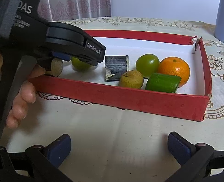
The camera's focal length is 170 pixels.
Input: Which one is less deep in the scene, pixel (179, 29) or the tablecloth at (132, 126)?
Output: The tablecloth at (132, 126) is closer to the camera.
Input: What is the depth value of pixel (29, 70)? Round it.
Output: It's 15 cm away.
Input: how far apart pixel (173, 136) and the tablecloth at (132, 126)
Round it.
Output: The distance is about 6 cm.
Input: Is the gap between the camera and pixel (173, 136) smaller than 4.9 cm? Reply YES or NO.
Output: NO
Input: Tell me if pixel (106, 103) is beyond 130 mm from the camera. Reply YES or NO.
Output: YES
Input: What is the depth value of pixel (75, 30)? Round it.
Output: 14 cm, roughly.
